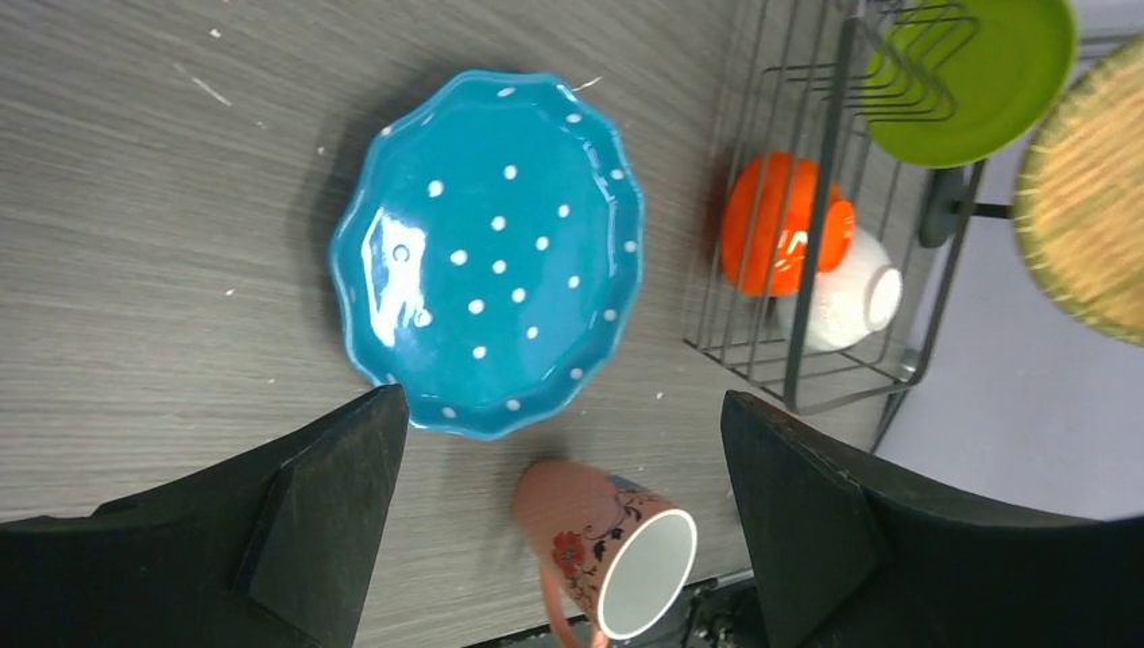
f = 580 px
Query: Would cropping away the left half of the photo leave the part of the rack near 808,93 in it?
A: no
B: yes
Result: B: yes
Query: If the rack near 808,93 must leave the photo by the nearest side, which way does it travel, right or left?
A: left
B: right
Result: B: right
